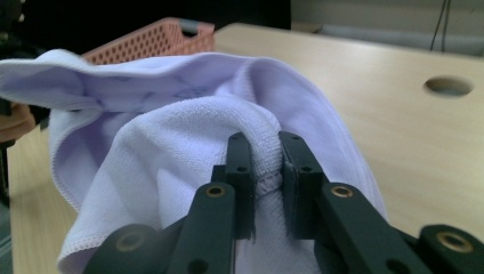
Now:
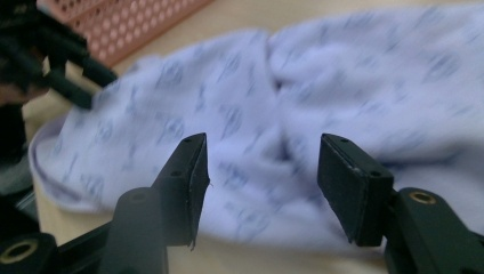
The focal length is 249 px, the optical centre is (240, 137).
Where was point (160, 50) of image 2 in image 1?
hidden
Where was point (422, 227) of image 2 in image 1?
on the gripper
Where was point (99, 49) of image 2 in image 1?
hidden
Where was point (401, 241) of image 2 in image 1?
on the gripper
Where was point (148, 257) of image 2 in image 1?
on the gripper
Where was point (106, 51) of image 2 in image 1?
hidden
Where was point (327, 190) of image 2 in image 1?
on the gripper
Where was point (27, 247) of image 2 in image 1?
on the gripper
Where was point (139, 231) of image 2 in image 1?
on the gripper
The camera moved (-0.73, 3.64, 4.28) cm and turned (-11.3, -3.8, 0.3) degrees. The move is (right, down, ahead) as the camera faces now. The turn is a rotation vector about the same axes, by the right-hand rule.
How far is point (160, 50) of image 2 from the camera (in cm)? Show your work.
In image 1: hidden, so can't triangulate
Depth ≈ 36.0 cm
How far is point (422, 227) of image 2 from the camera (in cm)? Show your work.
In image 1: it moves with the camera, so can't triangulate
Depth ≈ 5.5 cm
